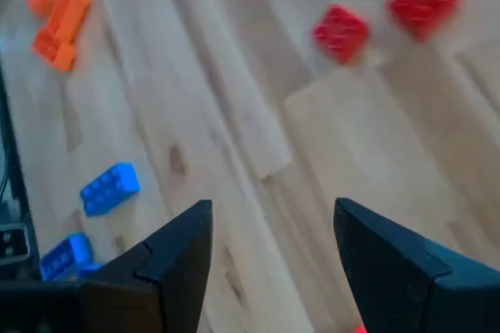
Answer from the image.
In this image, the red block at [339, 33] sits on the gripper's right.
